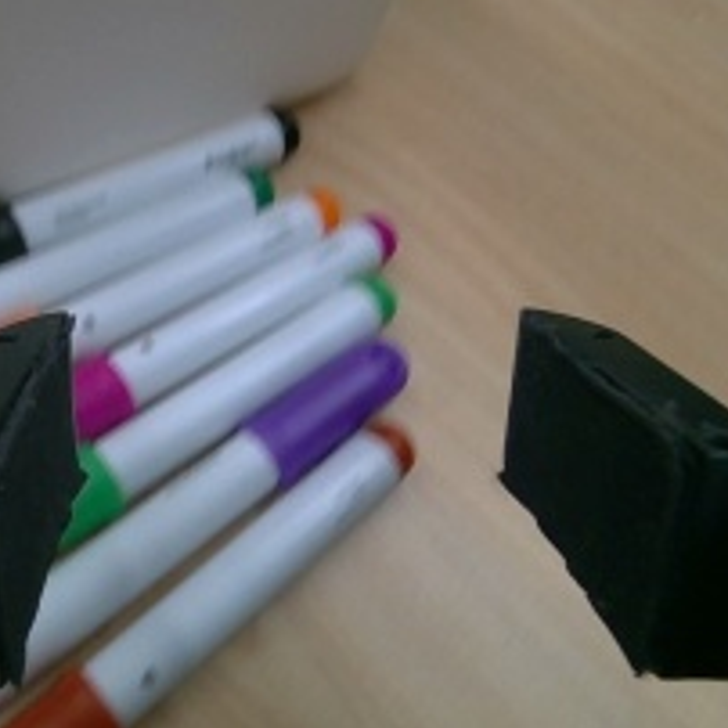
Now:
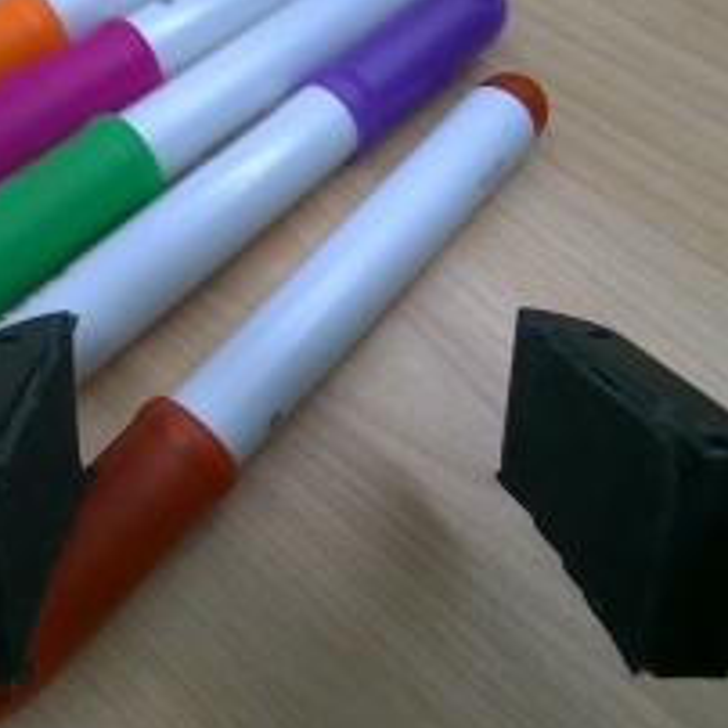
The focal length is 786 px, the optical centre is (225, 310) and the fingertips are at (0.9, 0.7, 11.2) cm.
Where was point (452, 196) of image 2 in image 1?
[328, 519]
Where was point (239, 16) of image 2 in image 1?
[199, 360]
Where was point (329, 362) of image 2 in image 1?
[213, 646]
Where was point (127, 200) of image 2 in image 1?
[92, 520]
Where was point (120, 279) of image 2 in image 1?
[80, 587]
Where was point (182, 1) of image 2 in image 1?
[156, 342]
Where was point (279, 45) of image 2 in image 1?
[226, 392]
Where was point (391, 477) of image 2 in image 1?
out of view
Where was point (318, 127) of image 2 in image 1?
[242, 473]
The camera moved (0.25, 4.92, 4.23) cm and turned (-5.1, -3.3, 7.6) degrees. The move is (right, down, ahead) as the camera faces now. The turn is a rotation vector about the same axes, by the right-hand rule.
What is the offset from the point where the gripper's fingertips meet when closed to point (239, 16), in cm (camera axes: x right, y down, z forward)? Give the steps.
Match in image 1: (199, 360)
Lens distortion: small
Without the rotation = (199, 360) rotated by (5.1, 3.3, -7.6) degrees = (246, 290)
Shift in y = 290 - 16 = 274 px
Pixels from centre = 290 - 310 = -20 px
Depth = (focal length * move down - pixels from centre * move ahead) / shift = (786 * 4.92 - (-20) * 4.23) / 274 = (3867.12 - (-84.6)) / 274 = 3951.72 / 274 = 14.4 cm
Right of the camera = (x - centre x) * depth / focal length = (239 - 225) * 14.4 / 786 = 0.3 cm
Down from the camera = (y - centre y) * depth / focal length = (16 - 310) * 14.4 / 786 = -5.4 cm
From the fingertips = (right, down, depth) - fingertips = (0.3, -5.4, 14.4) - (0.9, 0.7, 11.2) = (-0.6, -6.1, 3.2) cm
Between the fingers? no
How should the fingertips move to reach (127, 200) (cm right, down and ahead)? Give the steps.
Match in image 1: (92, 520)
Lens distortion: small
Without the rotation = (92, 520) rotated by (5.1, 3.3, -7.6) degrees = (164, 458)
Shift in y = 458 - 200 = 258 px
Pixels from centre = 458 - 310 = 148 px
Depth = (focal length * move down - pixels from centre * move ahead) / shift = (786 * 4.92 - 148 * 4.23) / 258 = (3867.12 - 626.04) / 258 = 3241.08 / 258 = 12.6 cm
Right of the camera = (x - centre x) * depth / focal length = (127 - 225) * 12.6 / 786 = -1.6 cm
Down from the camera = (y - centre y) * depth / focal length = (200 - 310) * 12.6 / 786 = -1.8 cm
From the fingertips = (right, down, depth) - fingertips = (-1.6, -1.8, 12.6) - (0.9, 0.7, 11.2) = (-2.5, -2.5, 1.4) cm
Between the fingers? no
